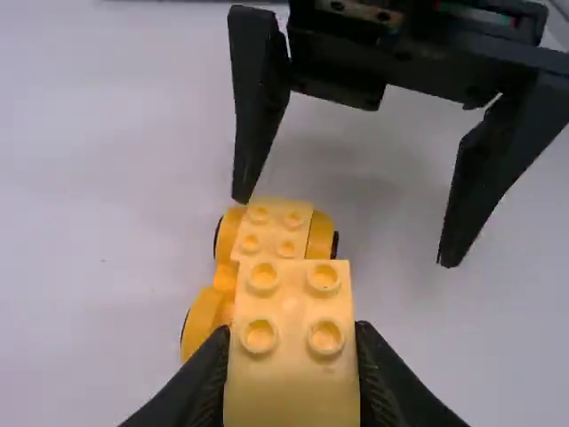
how much further is pixel 404,245 than pixel 171,358 from the cam
Use a full sentence. The depth of pixel 404,245 exceeds that of pixel 171,358 by 1.5 inches.
how much further is pixel 404,39 than pixel 335,345 from the cam
Use a full sentence. The depth of pixel 404,39 exceeds that of pixel 335,345 by 1.8 inches.
how much further is pixel 500,305 than pixel 526,412 from the cam
Use a full sentence. The depth of pixel 500,305 exceeds that of pixel 526,412 by 1.2 inches.
how much further is pixel 500,150 than the pale yellow two-by-two block near 289,391 from the cam
Use a full sentence. The depth of pixel 500,150 exceeds that of the pale yellow two-by-two block near 289,391 by 1.9 inches.
How far are pixel 500,150 and the pale yellow two-by-two block near 289,391 from each other? Use a full sentence. The estimated distance from the pale yellow two-by-two block near 289,391 to pixel 500,150 is 4.5 inches.
Taking depth into account, what's the distance between pixel 171,358 and pixel 335,345? Tell me briefly. The 3D distance between pixel 171,358 and pixel 335,345 comes to 4.3 inches.
